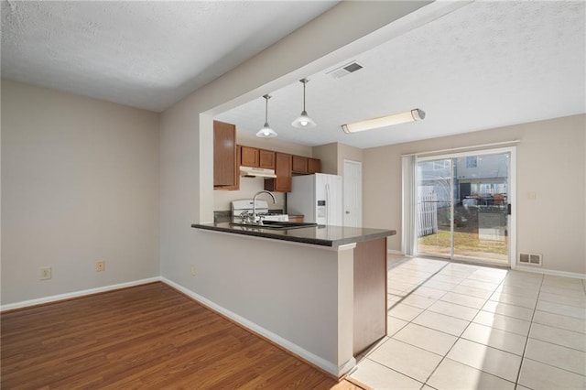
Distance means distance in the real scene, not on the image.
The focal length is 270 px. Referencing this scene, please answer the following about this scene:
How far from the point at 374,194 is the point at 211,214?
417 cm

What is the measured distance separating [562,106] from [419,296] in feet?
10.5

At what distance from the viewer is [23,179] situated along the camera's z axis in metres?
2.90

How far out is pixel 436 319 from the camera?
261cm

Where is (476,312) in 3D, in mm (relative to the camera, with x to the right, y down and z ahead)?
(1886, 1209, 2770)

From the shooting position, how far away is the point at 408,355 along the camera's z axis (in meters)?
2.01

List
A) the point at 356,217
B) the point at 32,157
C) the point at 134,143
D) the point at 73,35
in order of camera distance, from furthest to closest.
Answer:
the point at 356,217, the point at 134,143, the point at 32,157, the point at 73,35

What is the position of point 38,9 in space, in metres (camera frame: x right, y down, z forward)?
(-1.70, -1.24, 1.80)

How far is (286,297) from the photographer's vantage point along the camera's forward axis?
2098mm

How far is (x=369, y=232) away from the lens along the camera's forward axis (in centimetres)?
202

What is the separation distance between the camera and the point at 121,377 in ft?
5.79

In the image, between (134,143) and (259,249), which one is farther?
(134,143)

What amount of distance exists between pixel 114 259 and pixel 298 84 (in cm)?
318

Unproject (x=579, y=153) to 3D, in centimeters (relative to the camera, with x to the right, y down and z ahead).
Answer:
(419, -61, 395)

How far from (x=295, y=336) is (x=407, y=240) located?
14.2ft

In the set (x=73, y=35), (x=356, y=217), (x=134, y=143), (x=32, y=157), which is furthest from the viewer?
(x=356, y=217)

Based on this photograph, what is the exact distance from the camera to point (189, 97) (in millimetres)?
3250

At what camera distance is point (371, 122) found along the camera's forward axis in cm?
407

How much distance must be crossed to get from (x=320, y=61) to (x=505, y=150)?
437cm

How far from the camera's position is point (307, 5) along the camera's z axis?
1729 millimetres

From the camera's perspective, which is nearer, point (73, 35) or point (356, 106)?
point (73, 35)

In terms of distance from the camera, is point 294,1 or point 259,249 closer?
point 294,1

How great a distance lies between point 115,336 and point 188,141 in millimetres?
2092
